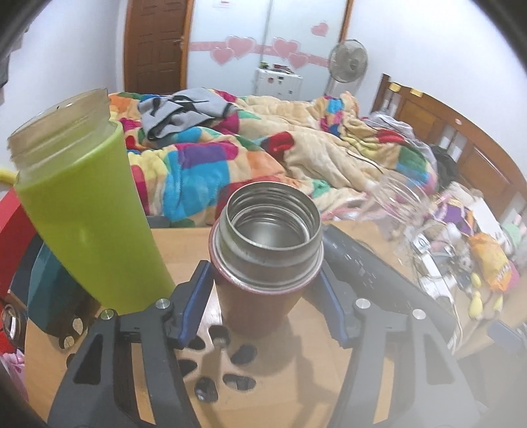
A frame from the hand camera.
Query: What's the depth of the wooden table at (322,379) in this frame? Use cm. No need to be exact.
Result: 13
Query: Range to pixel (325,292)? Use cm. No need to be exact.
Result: 9
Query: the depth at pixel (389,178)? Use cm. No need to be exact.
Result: 18
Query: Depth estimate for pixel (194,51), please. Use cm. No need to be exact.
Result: 135
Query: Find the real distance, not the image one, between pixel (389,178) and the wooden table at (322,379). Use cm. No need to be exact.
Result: 21
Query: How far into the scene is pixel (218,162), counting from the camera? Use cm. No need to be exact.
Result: 42
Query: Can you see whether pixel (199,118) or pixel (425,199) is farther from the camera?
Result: pixel (199,118)
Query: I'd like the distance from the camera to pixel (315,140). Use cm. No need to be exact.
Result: 52
